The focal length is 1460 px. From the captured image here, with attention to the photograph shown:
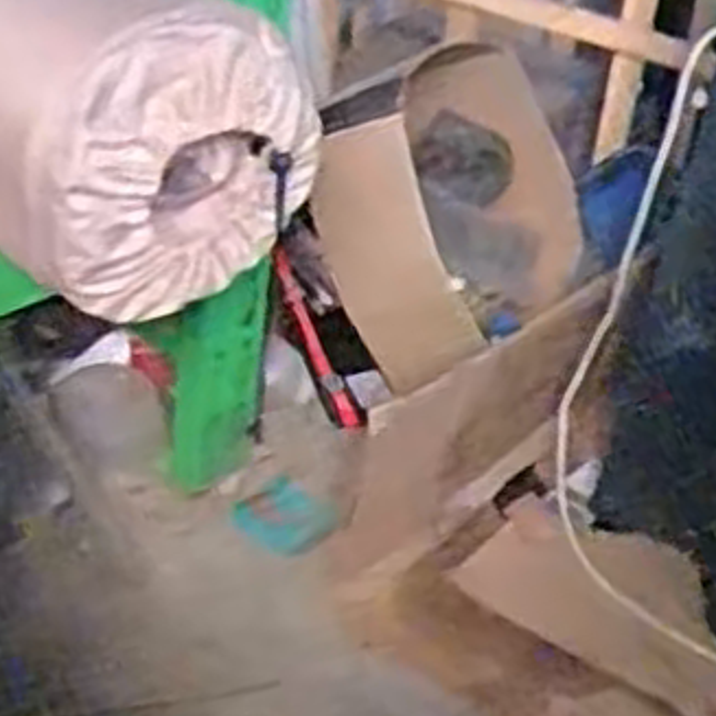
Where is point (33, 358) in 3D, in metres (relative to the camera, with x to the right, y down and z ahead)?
(-0.346, 0.000, 1.564)

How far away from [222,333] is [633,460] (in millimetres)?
453

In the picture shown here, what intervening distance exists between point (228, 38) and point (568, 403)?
2.104 ft

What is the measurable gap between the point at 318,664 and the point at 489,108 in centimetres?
62.4

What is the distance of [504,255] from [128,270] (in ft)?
2.113

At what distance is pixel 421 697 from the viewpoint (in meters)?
1.330

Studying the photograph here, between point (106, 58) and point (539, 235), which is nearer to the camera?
point (106, 58)

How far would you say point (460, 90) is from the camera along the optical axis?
1.557 meters

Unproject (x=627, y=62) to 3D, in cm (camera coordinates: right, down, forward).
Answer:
(30.5, -33.5, 163.5)

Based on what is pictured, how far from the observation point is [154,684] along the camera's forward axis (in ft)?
4.398

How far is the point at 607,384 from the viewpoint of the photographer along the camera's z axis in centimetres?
150.4

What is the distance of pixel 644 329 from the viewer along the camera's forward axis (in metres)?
1.477

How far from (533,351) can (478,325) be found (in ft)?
0.420

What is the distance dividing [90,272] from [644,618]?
2.150 feet

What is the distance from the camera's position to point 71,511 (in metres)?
1.429

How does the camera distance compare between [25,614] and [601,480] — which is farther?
[601,480]

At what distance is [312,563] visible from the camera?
1423 mm

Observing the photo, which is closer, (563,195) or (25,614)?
(25,614)

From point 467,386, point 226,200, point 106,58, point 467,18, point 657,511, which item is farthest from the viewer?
point 467,18

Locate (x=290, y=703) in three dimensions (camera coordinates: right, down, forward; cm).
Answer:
(-6.1, 31.1, 132.3)

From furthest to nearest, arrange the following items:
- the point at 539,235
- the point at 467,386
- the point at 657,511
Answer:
1. the point at 539,235
2. the point at 657,511
3. the point at 467,386

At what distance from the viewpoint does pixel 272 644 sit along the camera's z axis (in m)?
1.363

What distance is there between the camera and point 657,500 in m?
1.496
